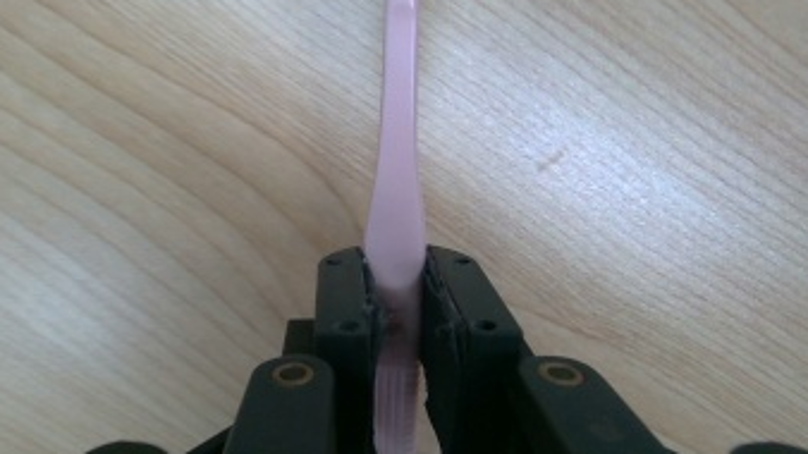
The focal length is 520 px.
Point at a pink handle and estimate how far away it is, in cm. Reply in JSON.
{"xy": [395, 230], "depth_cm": 9.6}
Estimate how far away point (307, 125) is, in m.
0.14
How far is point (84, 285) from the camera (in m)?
0.15
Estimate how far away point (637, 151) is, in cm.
12.9
